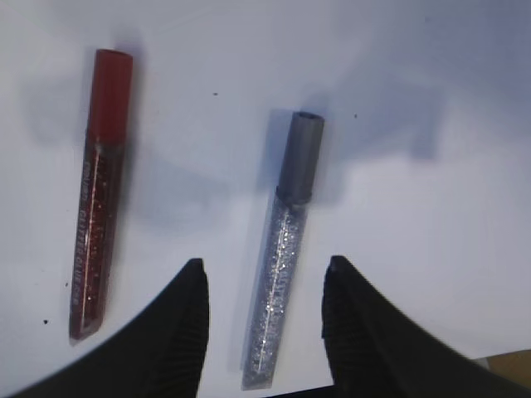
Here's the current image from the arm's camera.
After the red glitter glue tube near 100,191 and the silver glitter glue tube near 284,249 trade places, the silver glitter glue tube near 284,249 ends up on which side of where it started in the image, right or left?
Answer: Left
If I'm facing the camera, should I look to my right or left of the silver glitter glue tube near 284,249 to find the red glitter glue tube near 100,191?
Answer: Right
